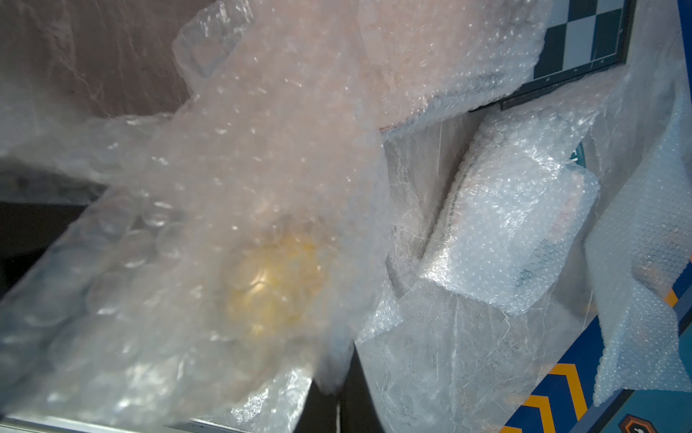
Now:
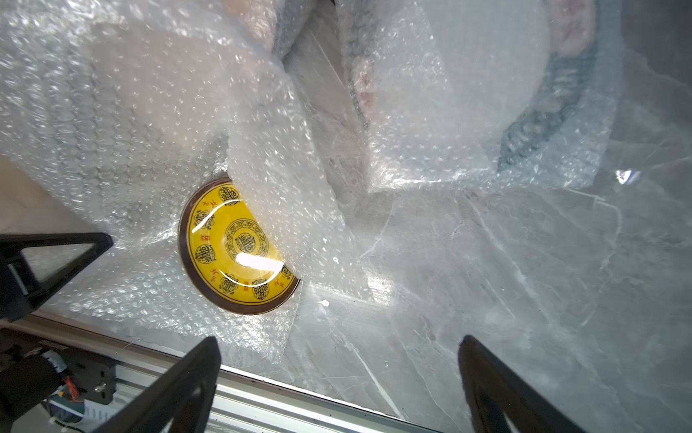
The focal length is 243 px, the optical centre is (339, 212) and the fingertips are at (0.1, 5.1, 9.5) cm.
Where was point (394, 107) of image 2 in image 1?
[478, 228]
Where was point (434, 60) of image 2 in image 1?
[520, 217]
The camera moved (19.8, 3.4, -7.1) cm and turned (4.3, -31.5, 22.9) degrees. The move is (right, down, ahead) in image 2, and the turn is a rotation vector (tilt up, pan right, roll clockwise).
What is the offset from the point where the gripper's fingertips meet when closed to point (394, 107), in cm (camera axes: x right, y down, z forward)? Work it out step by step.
Match in image 1: (478, 228)
Lens distortion: small
Corrected for the turn = (478, 228) rotated by (-4.3, 31.5, -22.9) degrees = (770, 126)
Disparity in x = 770 - 394 = 376 px
Pixels from centre = 770 - 339 = 431 px
Depth = (focal length · move right - pixels from centre · move ahead) / disparity = (243 · 19.8 - 431 · (-7.1)) / 376 = (4811.4 - (-3060.1)) / 376 = 7871.5 / 376 = 20.9 cm
Right of the camera ≈ 4.7 cm
Down from the camera ≈ -8.4 cm
From the fingertips = (right, down, depth) - fingertips = (4.7, -8.4, 20.9) - (0.1, 5.1, 9.5) = (4.6, -13.5, 11.4) cm
Is that point where the fingertips would close? no
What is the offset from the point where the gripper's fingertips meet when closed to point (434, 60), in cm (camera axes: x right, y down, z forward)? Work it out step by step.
Match in image 1: (520, 217)
Lens distortion: small
Corrected for the turn = (520, 217) rotated by (-4.3, 31.5, -22.9) degrees = (899, 57)
Disparity in x = 899 - 434 = 465 px
Pixels from centre = 899 - 339 = 560 px
Depth = (focal length · move right - pixels from centre · move ahead) / disparity = (243 · 19.8 - 560 · (-7.1)) / 465 = (4811.4 - (-3976)) / 465 = 8787.4 / 465 = 18.9 cm
Right of the camera ≈ 7.4 cm
Down from the camera ≈ -11.1 cm
From the fingertips = (right, down, depth) - fingertips = (7.4, -11.1, 18.9) - (0.1, 5.1, 9.5) = (7.3, -16.2, 9.4) cm
Is that point where the fingertips would close? no
